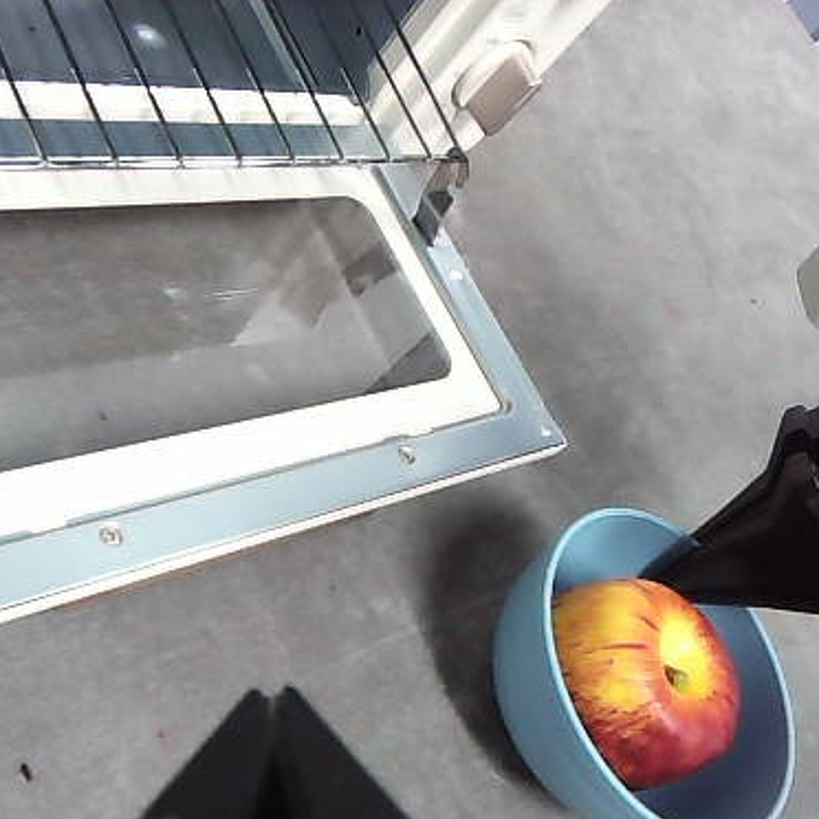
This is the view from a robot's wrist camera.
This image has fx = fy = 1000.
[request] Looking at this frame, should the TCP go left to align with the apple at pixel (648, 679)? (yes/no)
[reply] No.
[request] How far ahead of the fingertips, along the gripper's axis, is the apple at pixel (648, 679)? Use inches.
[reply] 7.7 in.
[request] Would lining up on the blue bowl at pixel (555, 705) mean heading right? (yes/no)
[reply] Yes.
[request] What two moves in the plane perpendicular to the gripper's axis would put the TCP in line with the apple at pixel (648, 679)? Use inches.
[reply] 5.1 in right / 4.6 in down.
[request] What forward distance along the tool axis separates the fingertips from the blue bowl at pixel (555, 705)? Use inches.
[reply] 7.0 in.
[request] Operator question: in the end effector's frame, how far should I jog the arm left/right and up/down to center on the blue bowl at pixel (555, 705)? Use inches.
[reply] 3.6 in right / 4.6 in down.
